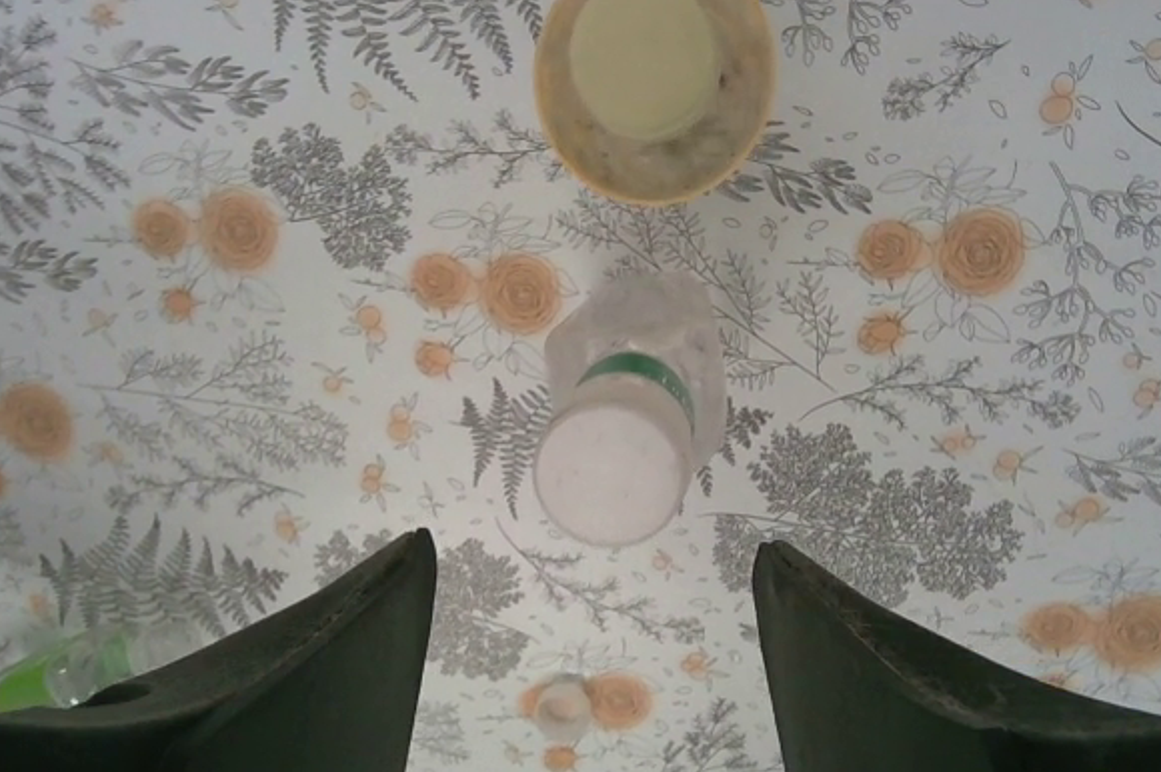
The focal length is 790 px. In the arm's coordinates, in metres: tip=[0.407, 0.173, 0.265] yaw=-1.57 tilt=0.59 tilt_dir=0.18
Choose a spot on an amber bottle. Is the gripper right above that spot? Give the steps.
Amber bottle: at (653, 75)
Where the gripper would land: (618, 470)
Error right in the picture ≈ 0.007 m
Error up in the picture ≈ 0.089 m
Picture right, in the arm's axes = (cos(yaw), sin(yaw)) = (cos(-1.57), sin(-1.57)) = (0.001, -1.000)
Picture up, in the arm's axes = (-sin(yaw), cos(yaw)) = (1.000, 0.001)
Move = error right × picture right + error up × picture up = 0.007 × (0.001, -1.000) + 0.089 × (1.000, 0.001) = (0.089, -0.007) m
Goal = tip + move = (0.407, 0.173) + (0.089, -0.007) = (0.496, 0.166) m
Length of the move = √(0.089² + (-0.007)²) = 0.089 m
Lined up (within 0.02 m)? 0.089 ≥ 0.02, so no
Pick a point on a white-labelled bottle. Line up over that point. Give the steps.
White-labelled bottle: at (623, 433)
Where the gripper would land: (618, 470)
Error right in the picture ≈ 0.001 m
Error up in the picture ≈ 0.009 m
Picture right, in the arm's axes = (cos(yaw), sin(yaw)) = (cos(-1.57), sin(-1.57)) = (0.001, -1.000)
Picture up, in the arm's axes = (-sin(yaw), cos(yaw)) = (1.000, 0.001)
Move = error right × picture right + error up × picture up = 0.001 × (0.001, -1.000) + 0.009 × (1.000, 0.001) = (0.009, -0.001) m
Goal = tip + move = (0.407, 0.173) + (0.009, -0.001) = (0.416, 0.172) m
Length of the move = √(0.009² + (-0.001)²) = 0.009 m
Lined up to begin with (within 0.02 m)? 0.009 < 0.02, so yes
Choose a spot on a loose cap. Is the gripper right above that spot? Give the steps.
Loose cap: at (563, 707)
Where the gripper would land: (618, 470)
Error right in the picture ≈ -0.051 m
Error up in the picture ≈ -0.214 m
Picture right, in the arm's axes = (cos(yaw), sin(yaw)) = (cos(-1.57), sin(-1.57)) = (0.001, -1.000)
Picture up, in the arm's axes = (-sin(yaw), cos(yaw)) = (1.000, 0.001)
Move = error right × picture right + error up × picture up = -0.051 × (0.001, -1.000) + (-0.214) × (1.000, 0.001) = (-0.214, 0.051) m
Goal = tip + move = (0.407, 0.173) + (-0.214, 0.051) = (0.193, 0.224) m
Length of the move = √((-0.214)² + 0.051²) = 0.220 m
Lined up (within 0.02 m)? 0.220 ≥ 0.02, so no
